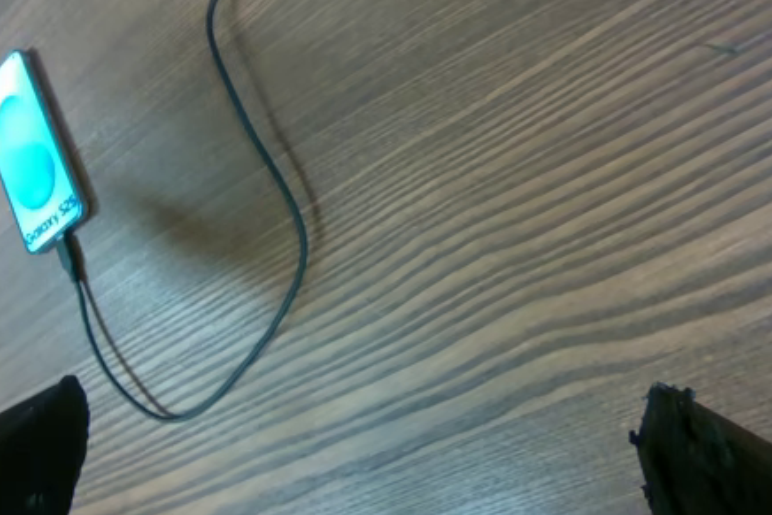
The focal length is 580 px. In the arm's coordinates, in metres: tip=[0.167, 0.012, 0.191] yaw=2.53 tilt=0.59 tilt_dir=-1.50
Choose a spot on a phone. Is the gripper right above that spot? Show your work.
Phone: at (41, 186)
Going straight down, the gripper lands at: (529, 283)
Offset right in the picture: about -0.346 m
Offset up in the picture: about 0.053 m
Picture right, in the arm's axes = (cos(yaw), sin(yaw)) = (cos(2.53), sin(2.53)) = (-0.819, 0.574)
Picture up, in the arm's axes = (-sin(yaw), cos(yaw)) = (-0.574, -0.819)
Move = offset right * picture right + offset up * picture up = -0.346 * (-0.819, 0.574) + 0.053 * (-0.574, -0.819) = (0.253, -0.242) m
New position = tip + move = (0.167, 0.012) + (0.253, -0.242) = (0.420, -0.230) m
Length of the move = sqrt(0.253^2 + (-0.242)^2) = 0.350 m
Lined up (within 0.02 m)? 0.350 >= 0.02, so no
